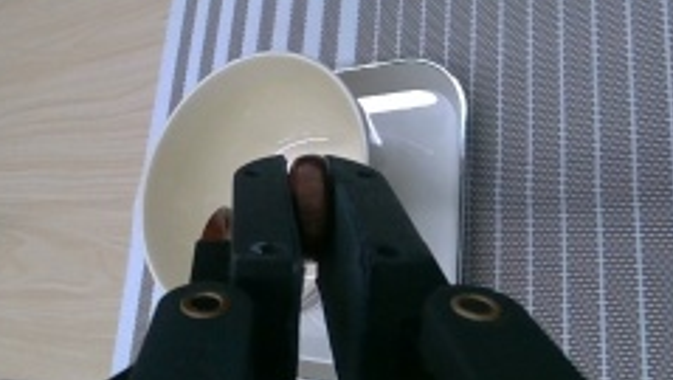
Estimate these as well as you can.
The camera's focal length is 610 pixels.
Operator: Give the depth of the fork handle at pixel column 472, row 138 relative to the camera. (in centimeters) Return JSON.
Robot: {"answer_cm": null}
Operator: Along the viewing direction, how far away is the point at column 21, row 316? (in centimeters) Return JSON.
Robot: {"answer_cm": 41.9}
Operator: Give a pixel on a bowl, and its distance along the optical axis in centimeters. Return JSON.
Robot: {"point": [237, 142], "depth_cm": 30.8}
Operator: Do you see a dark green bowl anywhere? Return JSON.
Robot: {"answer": false}
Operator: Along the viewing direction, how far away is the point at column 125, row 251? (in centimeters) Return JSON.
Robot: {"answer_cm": 38.3}
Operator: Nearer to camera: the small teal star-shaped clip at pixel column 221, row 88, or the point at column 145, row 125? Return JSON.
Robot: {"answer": null}
